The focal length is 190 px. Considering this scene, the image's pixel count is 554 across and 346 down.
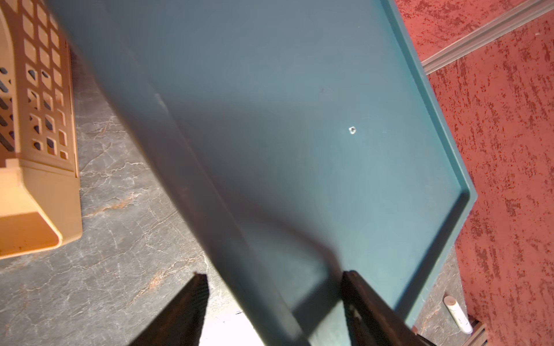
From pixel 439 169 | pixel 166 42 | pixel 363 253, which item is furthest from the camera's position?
pixel 439 169

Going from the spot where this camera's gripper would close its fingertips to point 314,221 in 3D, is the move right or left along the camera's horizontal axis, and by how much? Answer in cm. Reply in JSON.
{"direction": "right", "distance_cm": 1.9}

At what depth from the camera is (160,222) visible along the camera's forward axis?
256 mm

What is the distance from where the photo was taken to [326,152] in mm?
101

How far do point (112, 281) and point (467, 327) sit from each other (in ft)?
2.513

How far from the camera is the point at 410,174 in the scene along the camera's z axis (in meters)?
0.132

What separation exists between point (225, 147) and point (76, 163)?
25.6 cm

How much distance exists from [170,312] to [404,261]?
124mm

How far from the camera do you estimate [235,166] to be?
0.077 m

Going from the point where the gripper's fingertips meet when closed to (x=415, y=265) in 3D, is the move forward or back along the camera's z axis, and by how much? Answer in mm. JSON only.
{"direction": "forward", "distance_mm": 25}

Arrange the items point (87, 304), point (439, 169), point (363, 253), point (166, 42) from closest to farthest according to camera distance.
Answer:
point (166, 42) < point (363, 253) < point (439, 169) < point (87, 304)

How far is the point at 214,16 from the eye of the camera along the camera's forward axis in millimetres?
82

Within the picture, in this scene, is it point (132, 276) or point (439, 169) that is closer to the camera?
point (439, 169)

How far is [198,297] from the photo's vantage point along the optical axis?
0.084 metres

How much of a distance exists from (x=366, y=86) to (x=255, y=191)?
0.098 m

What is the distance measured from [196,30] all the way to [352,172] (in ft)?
0.314

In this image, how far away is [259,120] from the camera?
85mm

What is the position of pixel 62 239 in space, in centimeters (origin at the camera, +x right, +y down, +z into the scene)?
(-19.9, 5.9, 18.2)

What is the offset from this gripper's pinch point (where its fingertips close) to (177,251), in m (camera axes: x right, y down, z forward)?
(-0.130, 0.049, 0.164)

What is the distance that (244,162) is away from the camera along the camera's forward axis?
7.9 centimetres

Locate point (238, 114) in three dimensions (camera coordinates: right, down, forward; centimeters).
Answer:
(-1.5, -2.2, 8.0)

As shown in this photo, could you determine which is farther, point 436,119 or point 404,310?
point 436,119

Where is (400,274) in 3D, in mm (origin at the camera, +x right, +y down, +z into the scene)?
(73, 56, 113)

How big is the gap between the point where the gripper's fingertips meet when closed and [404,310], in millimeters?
74

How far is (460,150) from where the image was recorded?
1.883ft

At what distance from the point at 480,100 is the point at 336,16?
66.6cm

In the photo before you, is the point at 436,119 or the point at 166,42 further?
the point at 436,119
